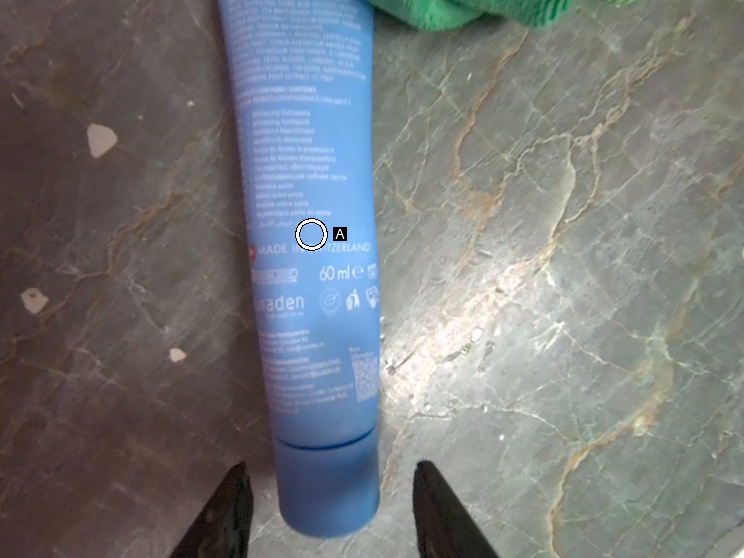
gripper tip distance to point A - 6.0 centimetres.
